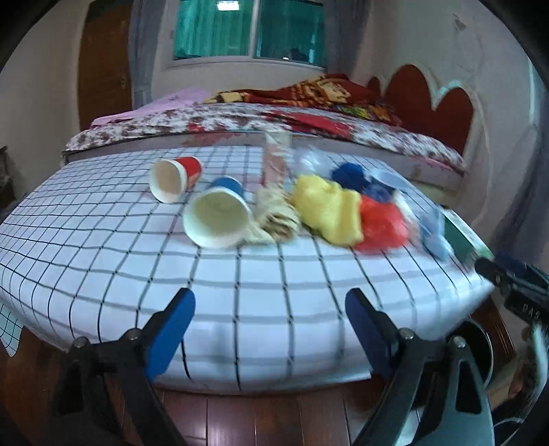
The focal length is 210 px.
In this photo, the way the red paper cup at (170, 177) must go, left or right, to reach the yellow cloth at (328, 208) is right.
Horizontal move in the image needed to bring the red paper cup to the red plastic bag at (384, 223): right.
